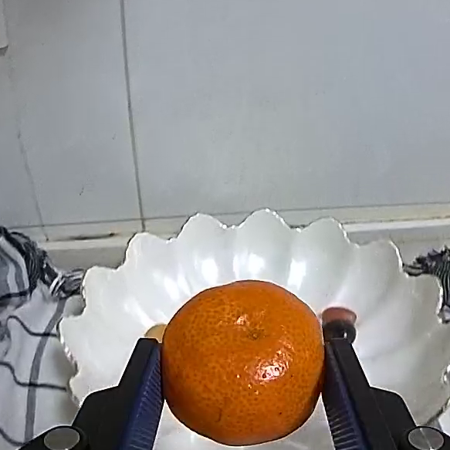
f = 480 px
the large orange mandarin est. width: 3.9 centimetres
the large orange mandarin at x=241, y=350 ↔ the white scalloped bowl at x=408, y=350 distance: 27.3 centimetres
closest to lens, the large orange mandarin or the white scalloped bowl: The large orange mandarin
